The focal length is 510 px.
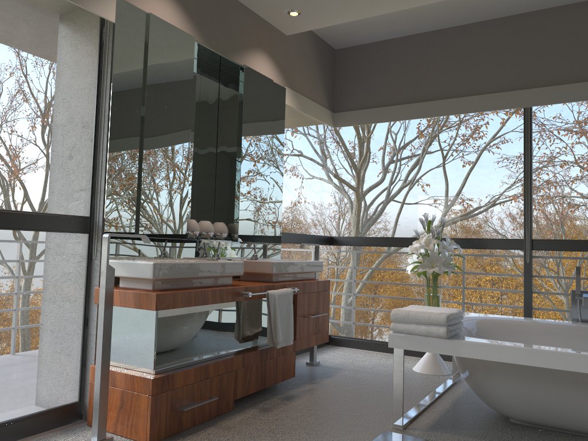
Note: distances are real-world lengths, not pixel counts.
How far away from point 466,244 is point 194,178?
241 cm

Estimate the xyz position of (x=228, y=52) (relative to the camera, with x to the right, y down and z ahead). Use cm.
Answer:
(-48, -118, 370)

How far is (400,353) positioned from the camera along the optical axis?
8.98ft

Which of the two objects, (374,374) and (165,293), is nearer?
(165,293)

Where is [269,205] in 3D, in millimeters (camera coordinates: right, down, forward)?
(-200, -77, 4084)

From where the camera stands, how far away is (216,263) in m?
2.92

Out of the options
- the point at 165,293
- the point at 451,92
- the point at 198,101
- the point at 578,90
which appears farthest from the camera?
the point at 451,92

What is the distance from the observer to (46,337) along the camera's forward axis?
237 inches

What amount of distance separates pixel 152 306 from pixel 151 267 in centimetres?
19

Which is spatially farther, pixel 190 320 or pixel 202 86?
pixel 202 86

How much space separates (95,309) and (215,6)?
2.20 metres

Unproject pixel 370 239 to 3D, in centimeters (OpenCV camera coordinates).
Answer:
(74, 23, 491)

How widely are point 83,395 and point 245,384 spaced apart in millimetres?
896

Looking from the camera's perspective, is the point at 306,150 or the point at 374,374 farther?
the point at 306,150

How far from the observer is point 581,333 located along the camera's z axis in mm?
3293

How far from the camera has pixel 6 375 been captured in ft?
20.4

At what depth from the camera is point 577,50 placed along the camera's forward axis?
4.09m

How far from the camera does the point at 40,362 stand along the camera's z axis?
580cm

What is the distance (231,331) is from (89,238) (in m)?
0.96

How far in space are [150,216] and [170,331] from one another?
745 millimetres

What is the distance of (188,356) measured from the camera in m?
2.69

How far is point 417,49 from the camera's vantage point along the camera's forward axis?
4784mm

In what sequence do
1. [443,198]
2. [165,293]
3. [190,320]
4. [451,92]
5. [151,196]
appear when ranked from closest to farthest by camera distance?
1. [165,293]
2. [190,320]
3. [151,196]
4. [451,92]
5. [443,198]
